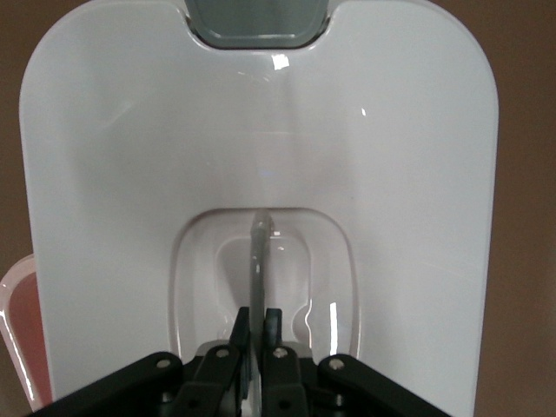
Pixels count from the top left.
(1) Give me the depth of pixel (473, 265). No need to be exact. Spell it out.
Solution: sixteen centimetres
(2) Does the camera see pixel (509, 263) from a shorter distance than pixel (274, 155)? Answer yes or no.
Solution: no
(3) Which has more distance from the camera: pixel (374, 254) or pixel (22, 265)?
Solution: pixel (22, 265)
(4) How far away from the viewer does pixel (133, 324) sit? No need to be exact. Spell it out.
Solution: seventeen centimetres
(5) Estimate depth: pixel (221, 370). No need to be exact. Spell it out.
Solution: eleven centimetres
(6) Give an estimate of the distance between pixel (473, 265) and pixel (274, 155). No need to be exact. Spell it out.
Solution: eleven centimetres
